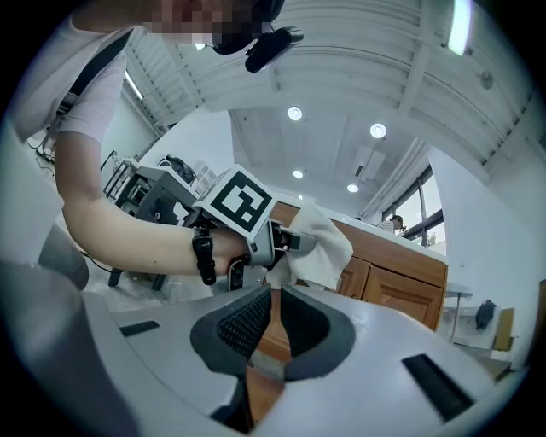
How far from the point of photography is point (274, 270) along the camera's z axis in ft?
0.83

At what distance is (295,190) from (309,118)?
4751mm

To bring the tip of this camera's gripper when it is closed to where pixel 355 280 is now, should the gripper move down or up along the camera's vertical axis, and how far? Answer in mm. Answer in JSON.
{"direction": "down", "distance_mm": 89}

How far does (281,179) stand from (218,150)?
514.1cm

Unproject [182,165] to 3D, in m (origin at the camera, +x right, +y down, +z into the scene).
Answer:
(-1.642, -0.941, 1.866)

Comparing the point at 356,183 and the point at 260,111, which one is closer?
the point at 260,111

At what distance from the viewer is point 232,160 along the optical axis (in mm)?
4951

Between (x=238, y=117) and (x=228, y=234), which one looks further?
(x=238, y=117)

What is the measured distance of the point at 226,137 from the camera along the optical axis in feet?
13.58

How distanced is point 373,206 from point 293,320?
791.6cm

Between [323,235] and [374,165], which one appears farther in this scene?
[374,165]

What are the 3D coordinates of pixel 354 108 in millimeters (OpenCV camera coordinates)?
(1132, -1580, 1328)

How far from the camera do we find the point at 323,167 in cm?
655.0

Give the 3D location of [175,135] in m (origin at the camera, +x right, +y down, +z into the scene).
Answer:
(-2.174, -1.809, 2.065)

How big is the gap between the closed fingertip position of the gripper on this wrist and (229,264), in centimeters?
7.3

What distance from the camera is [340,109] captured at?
144.9 centimetres

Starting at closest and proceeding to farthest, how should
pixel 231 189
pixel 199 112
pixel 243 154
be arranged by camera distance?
pixel 231 189 < pixel 199 112 < pixel 243 154

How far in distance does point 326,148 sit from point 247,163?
214.61 inches

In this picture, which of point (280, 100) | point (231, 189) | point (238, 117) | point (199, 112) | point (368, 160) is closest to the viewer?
point (231, 189)

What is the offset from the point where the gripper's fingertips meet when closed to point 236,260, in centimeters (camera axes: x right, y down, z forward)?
(-4.3, 0.1, 5.0)

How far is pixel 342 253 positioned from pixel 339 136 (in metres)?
6.35

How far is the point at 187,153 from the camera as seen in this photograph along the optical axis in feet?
9.05

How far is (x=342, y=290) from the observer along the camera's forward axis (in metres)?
0.25

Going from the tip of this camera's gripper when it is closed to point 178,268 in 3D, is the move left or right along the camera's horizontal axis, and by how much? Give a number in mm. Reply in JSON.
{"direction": "left", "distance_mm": 105}

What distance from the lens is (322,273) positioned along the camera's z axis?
229 millimetres

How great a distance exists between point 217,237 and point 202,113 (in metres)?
3.93

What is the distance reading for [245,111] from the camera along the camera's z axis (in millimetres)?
5131
